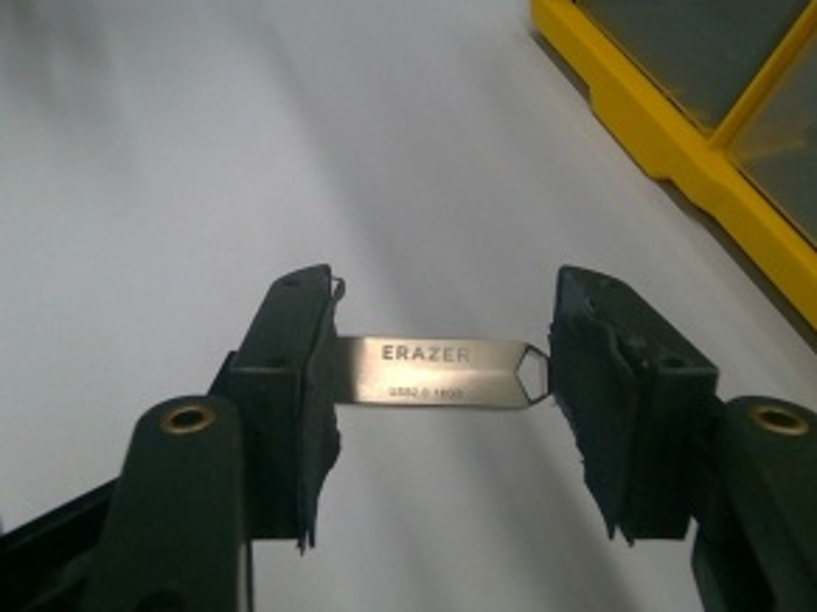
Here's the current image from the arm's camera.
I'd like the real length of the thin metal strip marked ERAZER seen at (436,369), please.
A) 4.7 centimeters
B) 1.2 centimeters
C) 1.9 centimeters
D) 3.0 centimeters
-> D
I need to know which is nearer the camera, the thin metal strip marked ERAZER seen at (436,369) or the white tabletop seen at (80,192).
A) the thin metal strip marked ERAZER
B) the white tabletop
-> A
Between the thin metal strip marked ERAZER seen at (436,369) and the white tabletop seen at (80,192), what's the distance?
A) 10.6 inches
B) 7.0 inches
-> B
